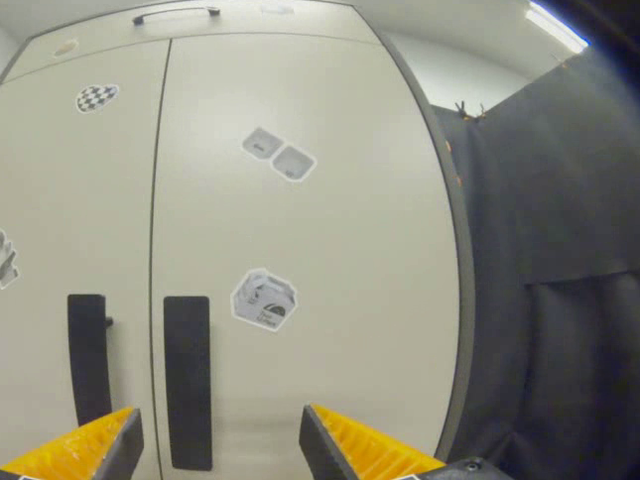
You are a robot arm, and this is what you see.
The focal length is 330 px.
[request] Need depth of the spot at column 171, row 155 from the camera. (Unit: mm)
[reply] Approx. 233 mm
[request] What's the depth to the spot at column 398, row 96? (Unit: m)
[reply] Approx. 0.294 m
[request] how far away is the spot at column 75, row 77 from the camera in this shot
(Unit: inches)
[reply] Approx. 9.3 in
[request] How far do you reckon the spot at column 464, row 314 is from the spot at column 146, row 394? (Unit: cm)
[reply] Approx. 27.0 cm
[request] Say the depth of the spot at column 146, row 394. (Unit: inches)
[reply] Approx. 7.4 in
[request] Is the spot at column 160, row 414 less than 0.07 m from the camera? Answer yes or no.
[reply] No
